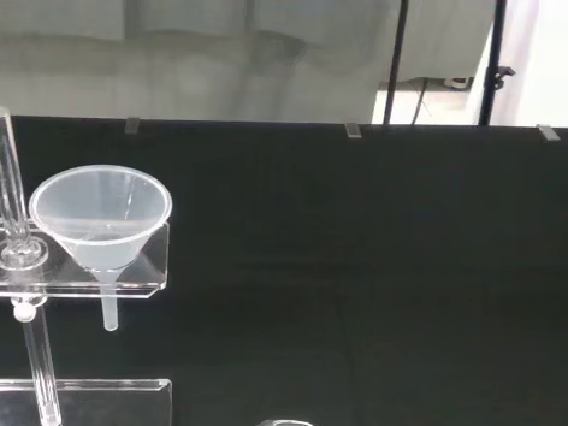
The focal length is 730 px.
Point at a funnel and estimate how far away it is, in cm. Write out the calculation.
Location: (101, 217)
Edge pixels: (73, 259), (169, 193)
Size in the image = √((169 − 73)² + (259 − 193)²) = 116 px
Physical size ≈ 7.5 cm
Depth = focal length × physical size ÷ size in the image = 730 × 7.5 ÷ 116 = 47.2 cm
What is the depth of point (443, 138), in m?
1.038
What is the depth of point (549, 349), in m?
0.721
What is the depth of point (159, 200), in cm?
48.7
